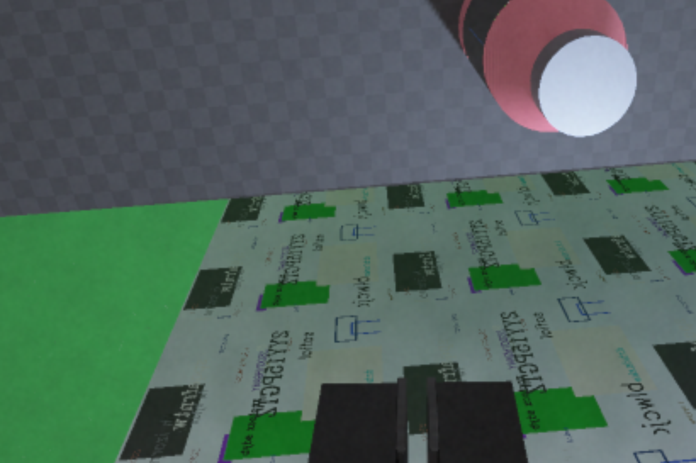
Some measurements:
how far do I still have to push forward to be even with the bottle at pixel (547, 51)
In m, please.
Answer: 0.129 metres
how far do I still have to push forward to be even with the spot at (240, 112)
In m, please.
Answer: 0.235 metres
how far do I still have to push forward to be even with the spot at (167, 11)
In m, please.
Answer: 0.234 metres
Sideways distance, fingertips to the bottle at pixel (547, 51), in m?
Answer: Right: 0.041 metres
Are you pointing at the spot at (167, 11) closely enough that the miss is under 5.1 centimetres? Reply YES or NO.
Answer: NO
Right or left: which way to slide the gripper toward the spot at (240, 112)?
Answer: Left
